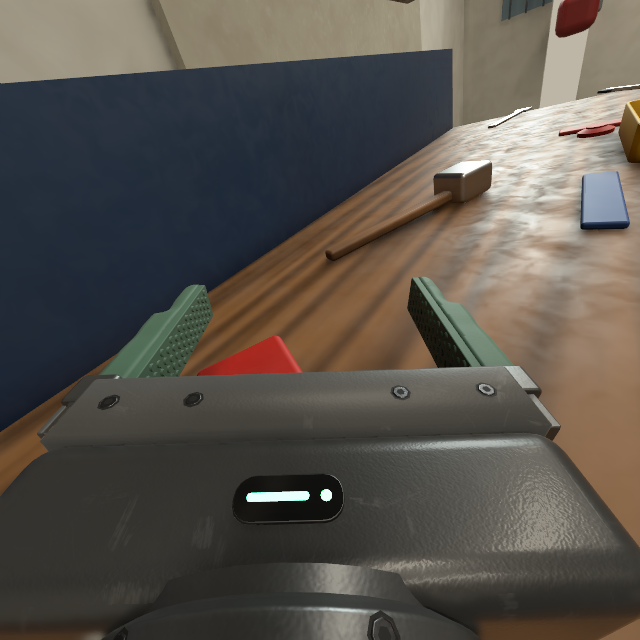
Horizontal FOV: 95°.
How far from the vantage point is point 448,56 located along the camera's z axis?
1.04 meters

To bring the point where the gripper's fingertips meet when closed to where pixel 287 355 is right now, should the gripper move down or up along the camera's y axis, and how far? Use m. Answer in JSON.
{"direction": "down", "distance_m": 0.034}

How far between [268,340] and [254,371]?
2.8 centimetres

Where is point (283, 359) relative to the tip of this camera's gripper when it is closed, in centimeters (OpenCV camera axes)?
(-1.6, 3.6, 1.1)

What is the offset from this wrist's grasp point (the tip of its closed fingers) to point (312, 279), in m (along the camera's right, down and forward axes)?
(-0.003, -0.039, 0.208)

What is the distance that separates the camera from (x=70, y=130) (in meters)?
0.28

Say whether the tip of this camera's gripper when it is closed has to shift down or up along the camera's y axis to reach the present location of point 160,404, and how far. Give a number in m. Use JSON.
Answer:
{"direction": "down", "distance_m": 0.033}

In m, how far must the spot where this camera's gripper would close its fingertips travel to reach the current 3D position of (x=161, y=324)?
0.07

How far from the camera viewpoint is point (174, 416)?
0.07 meters

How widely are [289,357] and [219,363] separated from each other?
0.05 m

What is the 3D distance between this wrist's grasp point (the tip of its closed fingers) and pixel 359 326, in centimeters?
11.2

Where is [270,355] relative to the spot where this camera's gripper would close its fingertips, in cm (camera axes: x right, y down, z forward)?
(-2.5, 3.5, 1.7)

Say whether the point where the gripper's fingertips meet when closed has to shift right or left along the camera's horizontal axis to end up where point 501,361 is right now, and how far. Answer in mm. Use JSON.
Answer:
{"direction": "right", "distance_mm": 67}

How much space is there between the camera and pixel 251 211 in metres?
0.46

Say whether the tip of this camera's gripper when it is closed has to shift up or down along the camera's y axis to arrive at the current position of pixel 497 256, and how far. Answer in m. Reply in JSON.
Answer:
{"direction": "up", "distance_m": 0.053}

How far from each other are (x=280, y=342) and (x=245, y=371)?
0.03 m

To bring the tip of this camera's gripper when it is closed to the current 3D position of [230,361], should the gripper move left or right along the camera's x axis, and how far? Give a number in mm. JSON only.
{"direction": "left", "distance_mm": 51}

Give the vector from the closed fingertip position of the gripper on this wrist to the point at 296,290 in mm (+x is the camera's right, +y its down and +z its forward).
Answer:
(-23, -23, 194)

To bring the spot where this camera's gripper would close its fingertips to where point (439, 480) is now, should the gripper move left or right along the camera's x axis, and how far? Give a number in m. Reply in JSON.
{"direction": "right", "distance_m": 0.027}

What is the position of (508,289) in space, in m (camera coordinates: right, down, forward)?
(0.164, -0.027, 0.255)
